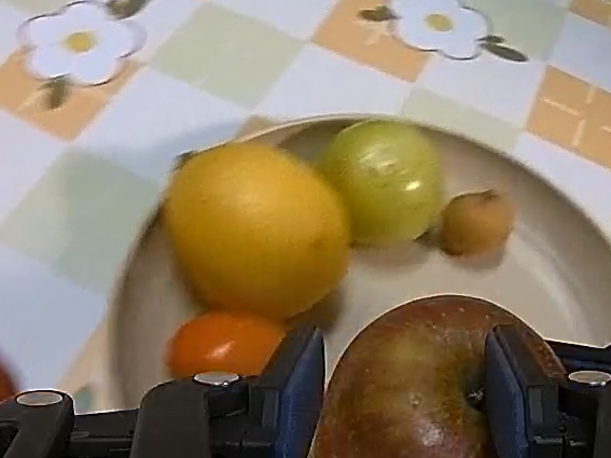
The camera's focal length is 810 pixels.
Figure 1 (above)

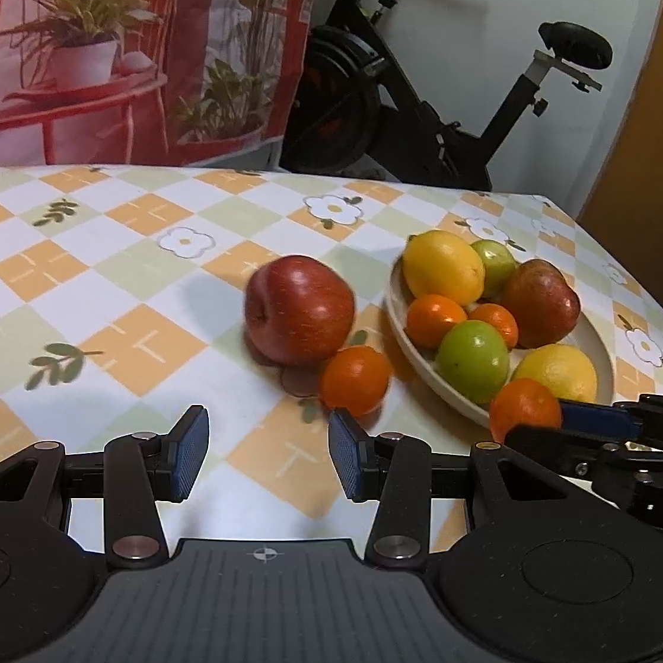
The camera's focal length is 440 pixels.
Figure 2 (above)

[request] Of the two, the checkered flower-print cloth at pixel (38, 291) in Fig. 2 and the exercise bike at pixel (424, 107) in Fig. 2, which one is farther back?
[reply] exercise bike
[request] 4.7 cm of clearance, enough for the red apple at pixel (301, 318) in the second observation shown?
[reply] No.
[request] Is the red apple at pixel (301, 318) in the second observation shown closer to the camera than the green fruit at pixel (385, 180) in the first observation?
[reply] Yes.
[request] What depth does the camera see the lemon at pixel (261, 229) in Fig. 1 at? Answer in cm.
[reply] 24.5
